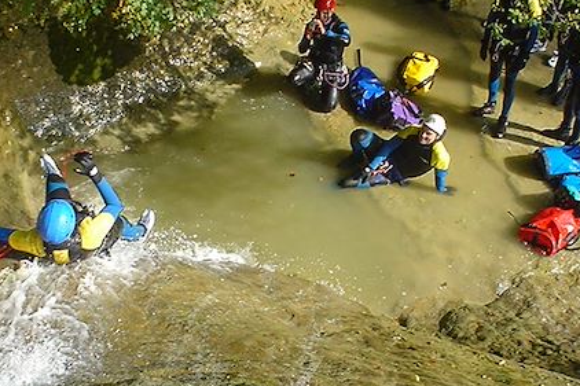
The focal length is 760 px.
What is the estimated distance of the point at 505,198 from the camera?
9086 millimetres

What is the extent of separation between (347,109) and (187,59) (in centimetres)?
220

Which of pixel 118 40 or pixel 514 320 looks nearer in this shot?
pixel 514 320

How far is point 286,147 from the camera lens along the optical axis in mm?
9275

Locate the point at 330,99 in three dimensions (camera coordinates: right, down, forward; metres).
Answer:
(0.51, -1.20, 9.66)

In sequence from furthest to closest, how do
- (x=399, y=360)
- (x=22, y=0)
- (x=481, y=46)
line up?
(x=481, y=46) > (x=22, y=0) > (x=399, y=360)

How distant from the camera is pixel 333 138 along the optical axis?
9.53 m

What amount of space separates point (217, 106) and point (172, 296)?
11.9 feet

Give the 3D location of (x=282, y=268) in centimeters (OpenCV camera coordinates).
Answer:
(-8, 77, 788)

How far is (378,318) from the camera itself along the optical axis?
7376mm

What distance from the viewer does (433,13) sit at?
11768mm

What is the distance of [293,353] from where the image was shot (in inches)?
234

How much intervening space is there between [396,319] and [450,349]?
960mm

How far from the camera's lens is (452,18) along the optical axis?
11.8 m

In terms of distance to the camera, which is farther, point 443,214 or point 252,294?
point 443,214

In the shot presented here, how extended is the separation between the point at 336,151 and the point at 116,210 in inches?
132

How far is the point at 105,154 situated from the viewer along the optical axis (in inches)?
344

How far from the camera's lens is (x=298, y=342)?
621 cm

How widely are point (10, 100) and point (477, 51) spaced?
668cm

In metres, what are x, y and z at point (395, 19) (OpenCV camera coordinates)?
(1.59, -2.64, 11.52)

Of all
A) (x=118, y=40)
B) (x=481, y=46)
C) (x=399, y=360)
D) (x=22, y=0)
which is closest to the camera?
(x=399, y=360)

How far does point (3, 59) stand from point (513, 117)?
6514 mm
